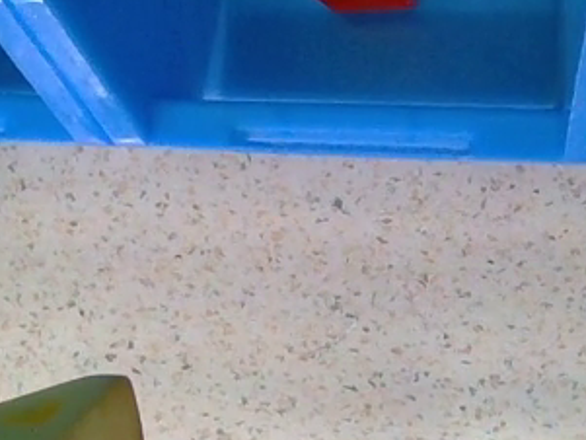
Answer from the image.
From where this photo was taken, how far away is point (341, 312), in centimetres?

29.1 cm

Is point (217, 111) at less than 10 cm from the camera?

no

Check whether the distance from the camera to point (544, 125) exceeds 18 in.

no

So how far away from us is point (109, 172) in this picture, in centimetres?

31.4 cm

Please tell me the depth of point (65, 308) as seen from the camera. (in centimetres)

32.3 cm

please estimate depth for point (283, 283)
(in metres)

0.296 m

